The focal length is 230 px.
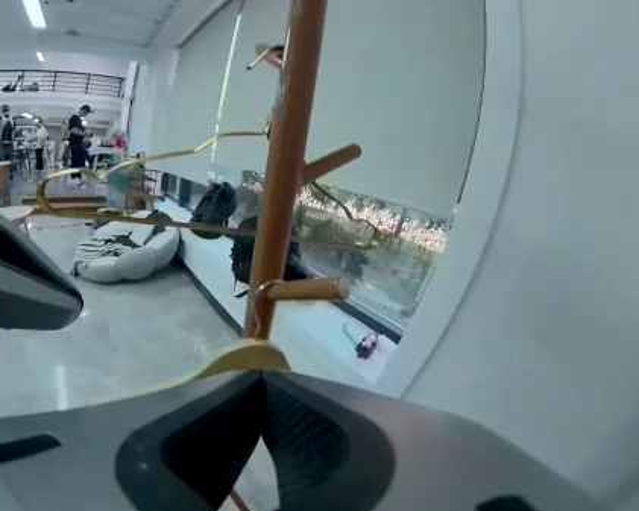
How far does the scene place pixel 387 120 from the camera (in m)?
0.813

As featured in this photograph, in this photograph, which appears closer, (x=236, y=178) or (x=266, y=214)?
(x=266, y=214)

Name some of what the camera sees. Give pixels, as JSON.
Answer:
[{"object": "thin pale hanger", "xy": [236, 361]}]

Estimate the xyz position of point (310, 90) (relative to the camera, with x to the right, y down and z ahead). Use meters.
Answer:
(-0.001, -0.136, 0.167)

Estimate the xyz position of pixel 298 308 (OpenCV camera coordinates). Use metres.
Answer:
(-0.092, 0.245, 1.034)

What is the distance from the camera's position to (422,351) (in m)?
0.633

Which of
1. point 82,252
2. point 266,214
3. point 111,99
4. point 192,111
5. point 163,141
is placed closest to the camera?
point 266,214

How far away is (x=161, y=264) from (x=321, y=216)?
1303 mm

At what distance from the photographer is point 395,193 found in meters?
0.842

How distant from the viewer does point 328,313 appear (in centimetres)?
106.4

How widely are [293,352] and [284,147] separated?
93.1 centimetres

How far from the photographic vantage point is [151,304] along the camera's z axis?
3.982ft

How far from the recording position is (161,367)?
84.8 centimetres

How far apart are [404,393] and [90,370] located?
4.247ft

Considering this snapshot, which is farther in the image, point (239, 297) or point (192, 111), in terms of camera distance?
point (192, 111)

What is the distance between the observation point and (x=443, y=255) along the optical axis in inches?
23.26

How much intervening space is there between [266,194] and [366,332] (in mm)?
931

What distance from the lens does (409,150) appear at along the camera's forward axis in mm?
789
